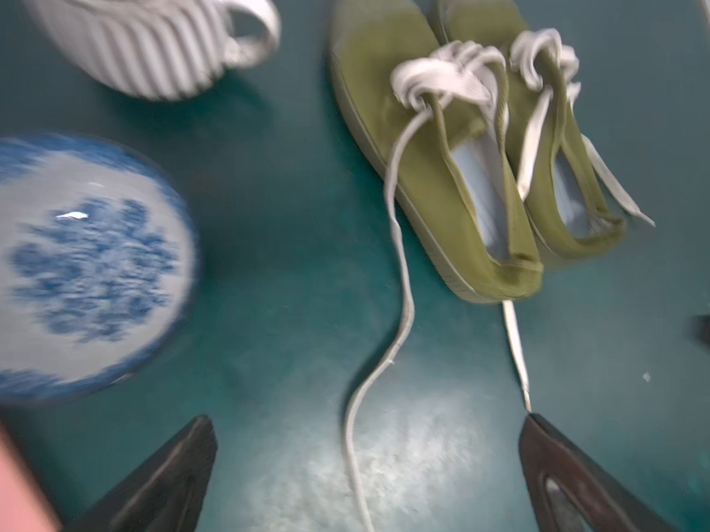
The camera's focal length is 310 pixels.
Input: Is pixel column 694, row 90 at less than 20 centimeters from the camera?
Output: No.
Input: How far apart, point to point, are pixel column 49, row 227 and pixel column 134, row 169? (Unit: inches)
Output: Approximately 2 inches.
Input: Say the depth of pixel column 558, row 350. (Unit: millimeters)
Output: Approximately 281 millimeters.
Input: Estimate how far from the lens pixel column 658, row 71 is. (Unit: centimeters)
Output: Approximately 39 centimeters.
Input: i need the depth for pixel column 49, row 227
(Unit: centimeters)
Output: Approximately 15 centimeters.
